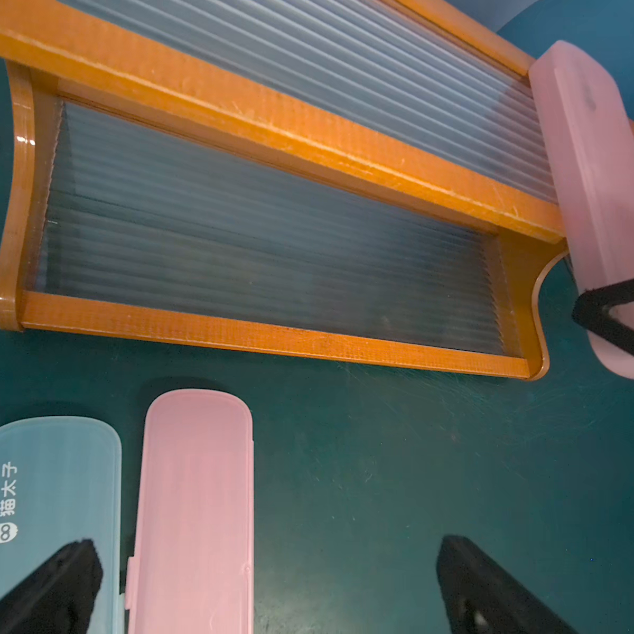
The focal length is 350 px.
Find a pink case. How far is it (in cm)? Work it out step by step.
Location: (192, 562)
Edges: (138, 511), (253, 512)
Size in pixels = sqrt((253 - 138)^2 + (512 - 511)^2) = 115 px
Real size ≈ 7.2 cm
Depth = focal length * real size / size in pixels = 350 * 7.2 / 115 = 21.9 cm
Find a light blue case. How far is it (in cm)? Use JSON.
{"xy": [48, 463], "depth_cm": 20.0}
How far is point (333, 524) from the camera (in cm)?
27.2
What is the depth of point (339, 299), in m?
0.317
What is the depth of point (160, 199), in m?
0.272
